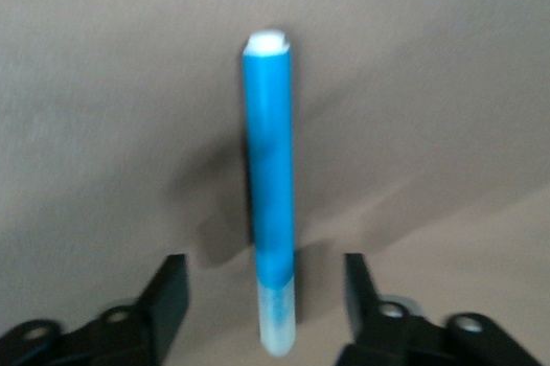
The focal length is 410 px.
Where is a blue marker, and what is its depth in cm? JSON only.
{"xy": [267, 75], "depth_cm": 13.2}
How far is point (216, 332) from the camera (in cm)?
17.9
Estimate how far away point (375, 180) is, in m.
0.16
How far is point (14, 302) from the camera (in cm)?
16.4
